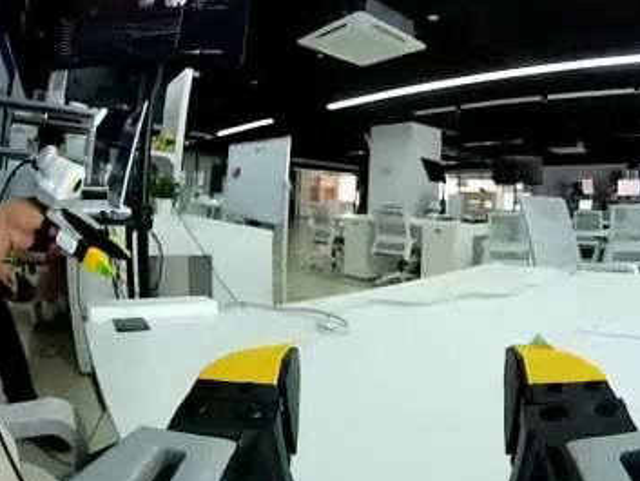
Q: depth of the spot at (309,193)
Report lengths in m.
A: 5.11 meters
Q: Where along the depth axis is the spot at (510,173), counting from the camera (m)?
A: 3.85 meters
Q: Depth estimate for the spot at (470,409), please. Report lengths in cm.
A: 31 centimeters
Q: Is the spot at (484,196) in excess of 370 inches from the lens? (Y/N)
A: N
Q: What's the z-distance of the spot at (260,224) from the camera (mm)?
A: 2761 millimeters
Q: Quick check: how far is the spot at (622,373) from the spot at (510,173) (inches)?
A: 160 inches
